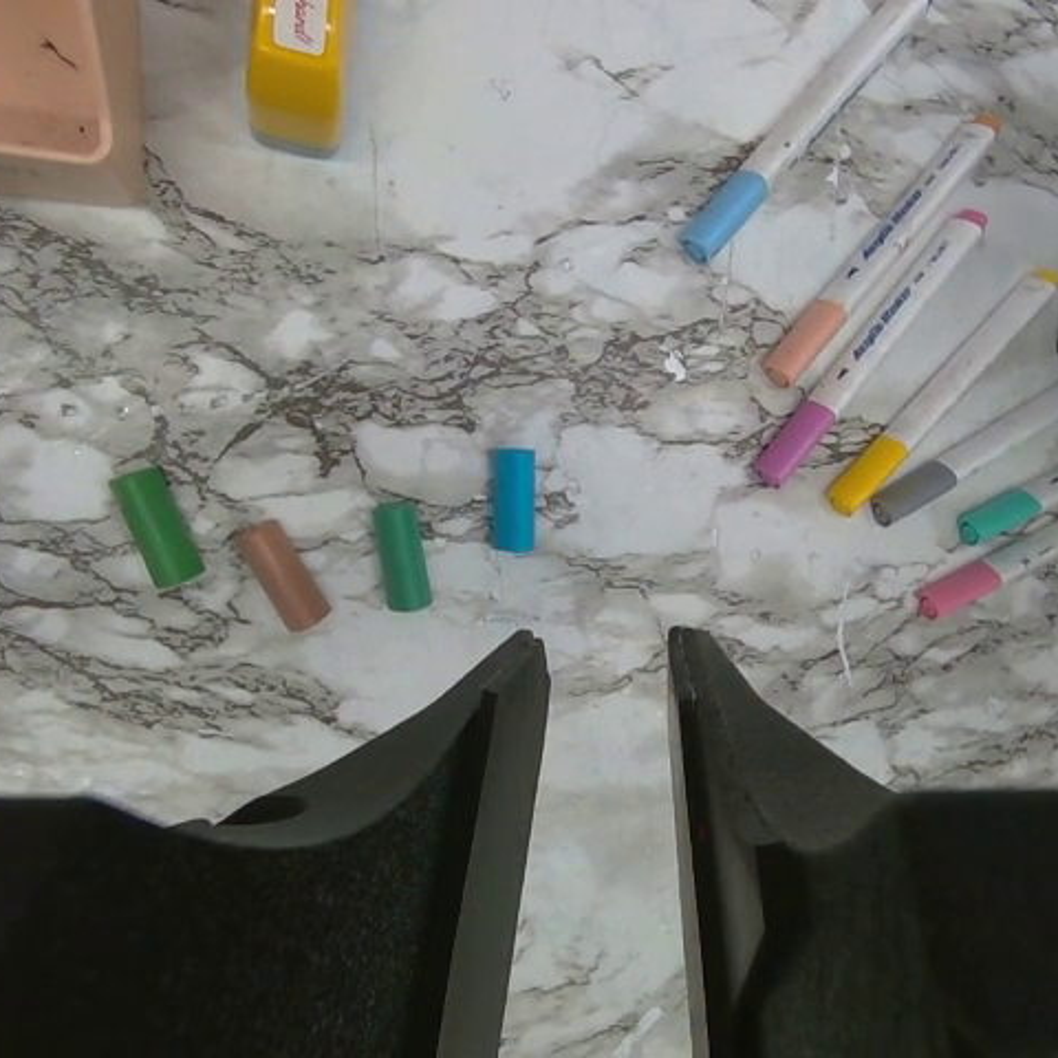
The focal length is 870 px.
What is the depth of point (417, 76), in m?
0.236
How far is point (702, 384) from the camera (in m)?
0.280
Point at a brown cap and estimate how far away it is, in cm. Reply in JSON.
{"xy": [270, 552], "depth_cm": 23.0}
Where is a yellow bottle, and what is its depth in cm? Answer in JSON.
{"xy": [298, 34], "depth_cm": 17.9}
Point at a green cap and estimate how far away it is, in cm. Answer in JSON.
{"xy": [157, 523], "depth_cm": 21.8}
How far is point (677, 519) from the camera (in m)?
0.283
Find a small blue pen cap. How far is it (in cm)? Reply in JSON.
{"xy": [739, 197], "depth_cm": 26.4}
